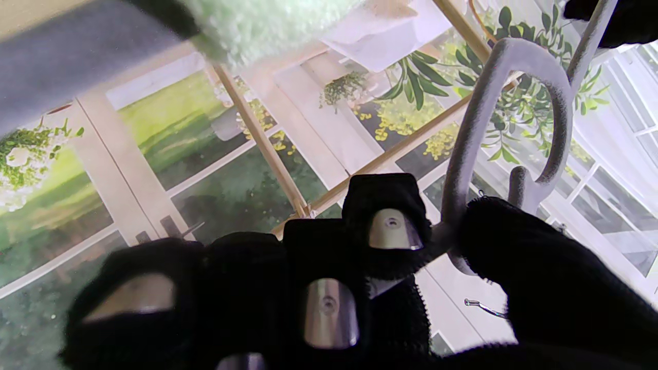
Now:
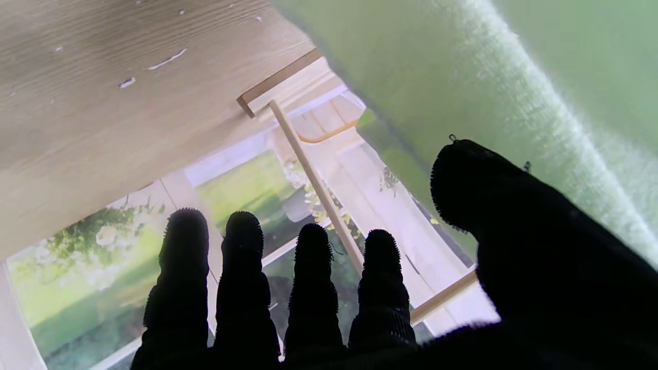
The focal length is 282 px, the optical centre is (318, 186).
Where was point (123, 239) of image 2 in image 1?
[37, 161]
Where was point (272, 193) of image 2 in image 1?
[200, 113]
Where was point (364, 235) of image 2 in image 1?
[300, 153]
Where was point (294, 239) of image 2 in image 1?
[223, 158]
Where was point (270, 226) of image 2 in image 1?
[197, 145]
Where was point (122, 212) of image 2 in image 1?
[36, 134]
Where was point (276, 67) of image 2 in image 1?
out of view
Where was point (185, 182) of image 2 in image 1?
[107, 104]
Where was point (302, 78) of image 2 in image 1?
out of view
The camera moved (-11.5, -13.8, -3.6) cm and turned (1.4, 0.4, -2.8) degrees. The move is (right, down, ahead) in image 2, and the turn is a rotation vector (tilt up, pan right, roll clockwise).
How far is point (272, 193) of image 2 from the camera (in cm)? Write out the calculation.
Match in image 1: (200, 113)
Lens distortion: small
Without the rotation = (200, 113) rotated by (-1.4, -0.4, 2.8) degrees = (202, 114)
Parallax in y = 114 - 193 = -79 px
Pixels from centre = 114 - 186 = -72 px
Depth = (focal length * move down - pixels from centre * move ahead) / parallax = (282 * (-13.8) - (-72) * (-3.6)) / (-79) = (-3891.6 - 259.2) / (-79) = -4150.8 / (-79) = 52.5 cm
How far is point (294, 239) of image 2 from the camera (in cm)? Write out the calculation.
Match in image 1: (223, 158)
Lens distortion: small
Without the rotation = (223, 158) rotated by (-1.4, -0.4, 2.8) degrees = (222, 160)
Parallax in y = 160 - 239 = -79 px
Pixels from centre = 160 - 186 = -26 px
Depth = (focal length * move down - pixels from centre * move ahead) / parallax = (282 * (-13.8) - (-26) * (-3.6)) / (-79) = (-3891.6 - 93.6) / (-79) = -3985.2 / (-79) = 50.4 cm
